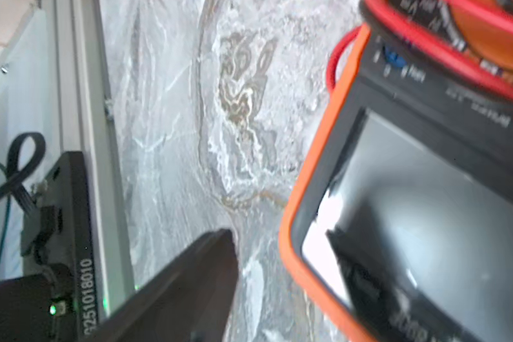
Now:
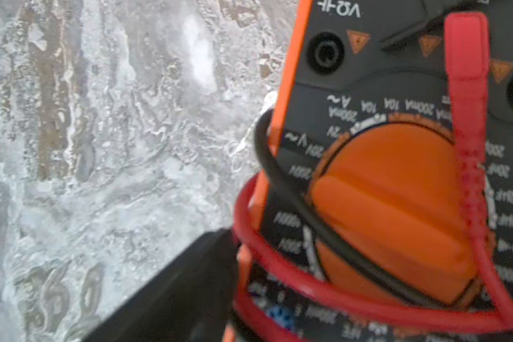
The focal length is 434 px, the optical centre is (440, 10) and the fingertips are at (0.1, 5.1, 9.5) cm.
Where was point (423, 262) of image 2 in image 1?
out of view
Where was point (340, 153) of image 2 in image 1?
out of view
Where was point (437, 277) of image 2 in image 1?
out of view
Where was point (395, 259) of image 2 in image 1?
out of view
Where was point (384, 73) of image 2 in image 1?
out of view
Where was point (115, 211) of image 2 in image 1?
[293, 1]
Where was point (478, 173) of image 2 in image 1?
out of view
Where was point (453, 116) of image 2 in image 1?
out of view
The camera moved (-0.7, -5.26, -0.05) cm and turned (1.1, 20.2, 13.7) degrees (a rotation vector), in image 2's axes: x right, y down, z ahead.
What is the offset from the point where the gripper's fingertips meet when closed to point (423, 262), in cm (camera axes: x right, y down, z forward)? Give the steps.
Same point in image 1: out of view, so can't triangulate
Depth by eye ≈ 9.6 cm
Right of the camera ≈ -0.4 cm
Down from the camera ≈ 5.2 cm
From the fingertips = (right, down, depth) − fingertips = (-0.4, 5.2, 9.6) − (0.1, 5.1, 9.5) = (-0.5, 0.1, 0.1) cm
If I closed now, would that point be between the fingertips? yes
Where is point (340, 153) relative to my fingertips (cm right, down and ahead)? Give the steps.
Same point in image 1: out of view, so can't triangulate
Depth by eye ≈ 10.5 cm
Right of the camera ≈ -2.4 cm
Down from the camera ≈ 3.2 cm
From the fingertips = (right, down, depth) − fingertips = (-2.4, 3.2, 10.5) − (0.1, 5.1, 9.5) = (-2.5, -1.9, 1.0) cm
If I closed now, would that point be between the fingertips? no
